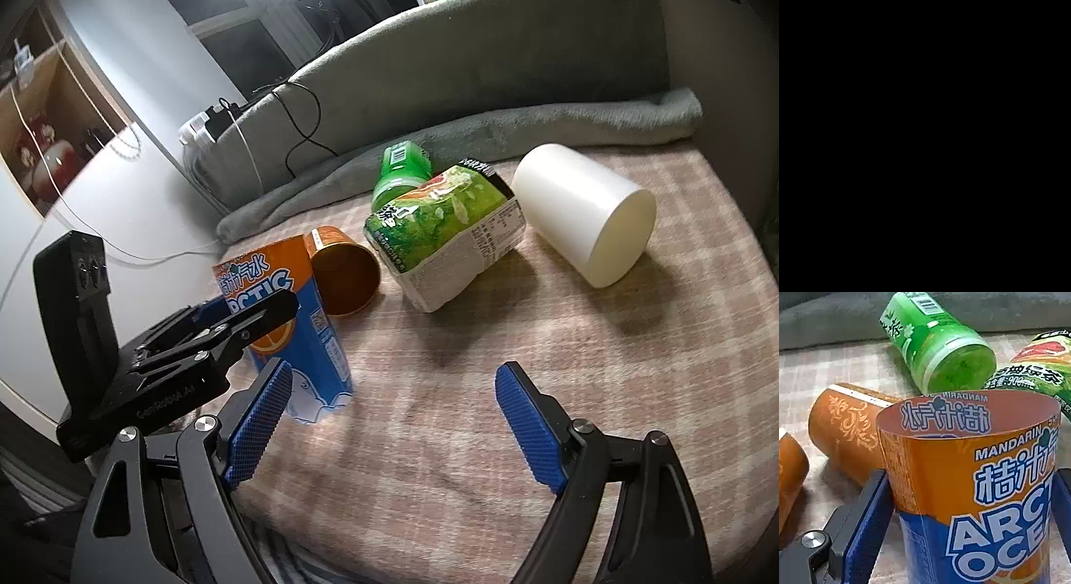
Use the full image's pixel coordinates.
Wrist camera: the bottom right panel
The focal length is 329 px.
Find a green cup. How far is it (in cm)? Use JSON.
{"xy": [937, 345], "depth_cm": 24.2}
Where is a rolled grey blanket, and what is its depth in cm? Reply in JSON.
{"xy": [872, 313], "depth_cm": 31.7}
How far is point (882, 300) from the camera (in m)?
0.319
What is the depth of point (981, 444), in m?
0.084
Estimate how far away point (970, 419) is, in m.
0.101
